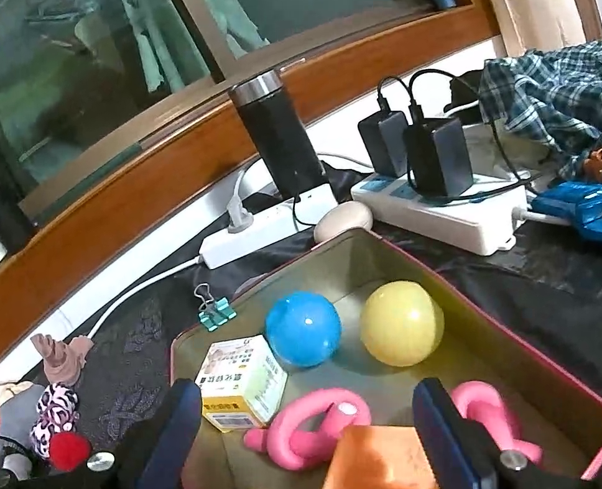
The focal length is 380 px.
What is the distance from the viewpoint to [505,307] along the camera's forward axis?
23.8cm

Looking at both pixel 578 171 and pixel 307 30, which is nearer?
pixel 578 171

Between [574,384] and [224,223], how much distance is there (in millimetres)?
554

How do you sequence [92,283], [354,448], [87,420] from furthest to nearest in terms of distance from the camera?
[92,283] → [87,420] → [354,448]

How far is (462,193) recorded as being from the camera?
0.318 m

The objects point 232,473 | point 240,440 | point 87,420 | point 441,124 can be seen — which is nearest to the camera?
point 232,473

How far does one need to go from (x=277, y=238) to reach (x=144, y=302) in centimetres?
21.0

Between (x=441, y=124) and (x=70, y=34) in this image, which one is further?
(x=70, y=34)

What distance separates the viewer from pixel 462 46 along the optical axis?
87.3cm

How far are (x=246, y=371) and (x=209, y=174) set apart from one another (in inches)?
18.36

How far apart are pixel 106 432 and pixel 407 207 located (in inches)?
14.30

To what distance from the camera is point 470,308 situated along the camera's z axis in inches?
7.22

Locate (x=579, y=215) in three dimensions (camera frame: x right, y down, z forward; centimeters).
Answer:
(21.0, -2.8, 23.3)

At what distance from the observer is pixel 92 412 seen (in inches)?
13.34

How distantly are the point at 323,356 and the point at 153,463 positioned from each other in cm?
19.1

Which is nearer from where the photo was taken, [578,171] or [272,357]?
[272,357]

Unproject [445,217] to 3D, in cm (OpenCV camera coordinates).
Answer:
(12.1, -2.5, 30.7)

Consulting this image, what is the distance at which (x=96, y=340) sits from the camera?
18.60 inches

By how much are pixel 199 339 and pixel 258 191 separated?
426mm

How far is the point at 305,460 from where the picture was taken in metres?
0.192

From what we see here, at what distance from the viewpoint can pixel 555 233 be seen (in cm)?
27.0

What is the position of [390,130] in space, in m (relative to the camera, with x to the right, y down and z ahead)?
(0.091, -0.119, 0.375)

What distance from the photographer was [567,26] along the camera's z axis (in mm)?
819
